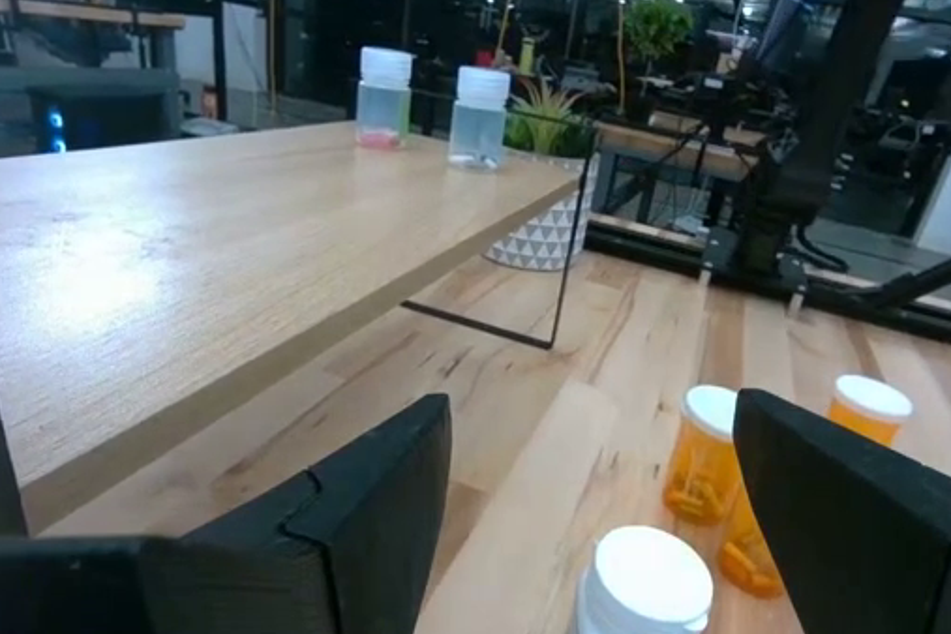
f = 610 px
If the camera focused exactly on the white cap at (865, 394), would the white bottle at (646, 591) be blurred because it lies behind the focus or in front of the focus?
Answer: In front of the focus.
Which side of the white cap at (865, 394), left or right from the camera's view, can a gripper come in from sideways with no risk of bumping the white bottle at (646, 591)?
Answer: Right.
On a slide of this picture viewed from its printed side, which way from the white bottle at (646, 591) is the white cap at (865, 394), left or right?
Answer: Right.
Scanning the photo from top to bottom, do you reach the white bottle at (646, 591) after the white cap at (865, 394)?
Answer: Yes.
